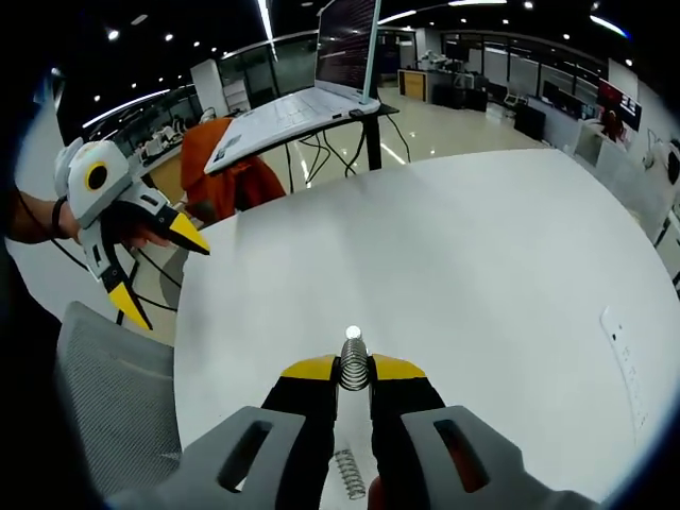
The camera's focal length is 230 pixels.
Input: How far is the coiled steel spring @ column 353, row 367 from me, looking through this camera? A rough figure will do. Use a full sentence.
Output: The distance from the camera to the coiled steel spring @ column 353, row 367 is 11 cm.
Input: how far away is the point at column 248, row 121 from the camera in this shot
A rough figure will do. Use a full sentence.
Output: The camera sees the point at column 248, row 121 at a depth of 36 cm.
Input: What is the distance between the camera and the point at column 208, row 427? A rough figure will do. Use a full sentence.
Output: Looking through the camera, the point at column 208, row 427 is about 16 cm away.
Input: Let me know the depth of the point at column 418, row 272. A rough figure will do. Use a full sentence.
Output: The point at column 418, row 272 appears at a camera distance of 26 cm.
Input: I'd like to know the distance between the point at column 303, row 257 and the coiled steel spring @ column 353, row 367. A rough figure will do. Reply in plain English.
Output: Straight-line distance, the point at column 303, row 257 to the coiled steel spring @ column 353, row 367: 21 cm.
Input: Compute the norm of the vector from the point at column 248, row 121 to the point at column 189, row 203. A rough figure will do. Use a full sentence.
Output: The distance of the point at column 248, row 121 from the point at column 189, row 203 is about 78 cm.
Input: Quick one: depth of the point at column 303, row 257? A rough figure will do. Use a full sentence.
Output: The range from the camera to the point at column 303, row 257 is 29 cm.
